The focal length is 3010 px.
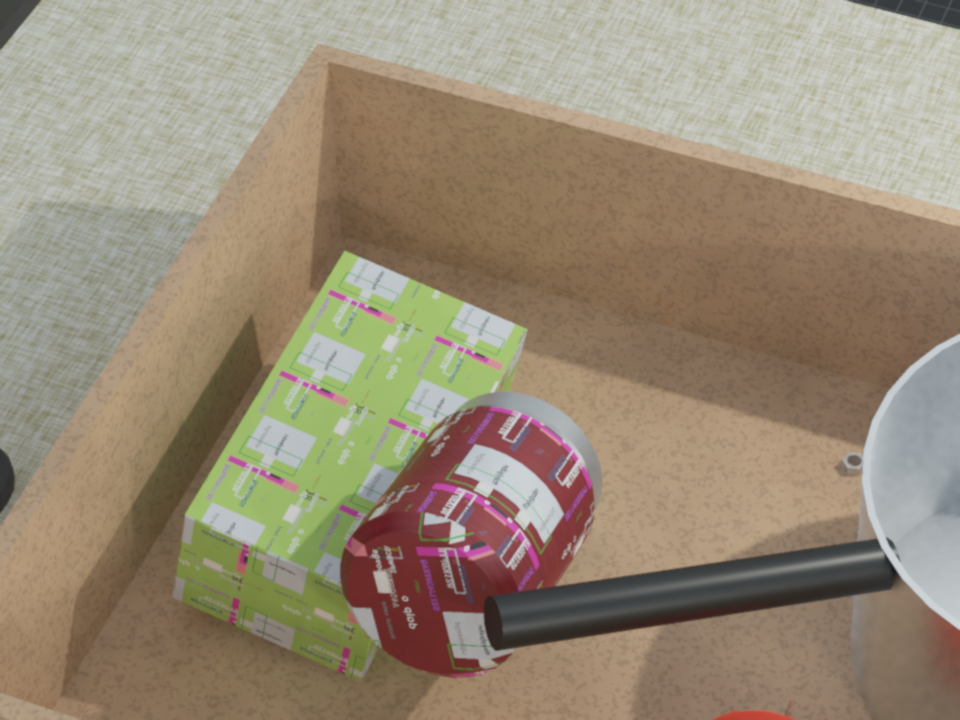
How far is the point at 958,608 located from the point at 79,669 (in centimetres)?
39.0

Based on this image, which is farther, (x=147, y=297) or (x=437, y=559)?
(x=147, y=297)

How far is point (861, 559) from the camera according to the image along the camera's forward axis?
1211mm

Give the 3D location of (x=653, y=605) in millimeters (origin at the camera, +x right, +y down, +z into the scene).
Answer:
(68, 96, 1180)

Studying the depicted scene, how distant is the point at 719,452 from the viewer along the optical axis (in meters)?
1.403

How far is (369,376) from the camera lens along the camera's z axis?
4.398ft

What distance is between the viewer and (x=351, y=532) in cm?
128.7

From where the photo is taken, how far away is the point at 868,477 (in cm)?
124.1

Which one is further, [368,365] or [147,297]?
[147,297]

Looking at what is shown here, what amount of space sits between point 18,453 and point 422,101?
25.2cm

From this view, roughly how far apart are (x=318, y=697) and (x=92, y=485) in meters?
0.136

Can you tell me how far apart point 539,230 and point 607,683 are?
9.54 inches

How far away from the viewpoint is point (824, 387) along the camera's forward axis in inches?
56.24

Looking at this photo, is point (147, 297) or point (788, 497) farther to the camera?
point (147, 297)

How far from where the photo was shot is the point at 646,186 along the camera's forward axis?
1.394 metres

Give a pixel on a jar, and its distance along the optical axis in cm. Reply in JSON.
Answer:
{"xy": [471, 530], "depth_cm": 119.2}

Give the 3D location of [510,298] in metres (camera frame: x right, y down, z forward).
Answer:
(0.015, -0.030, 1.472)

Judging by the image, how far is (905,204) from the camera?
1.345 metres
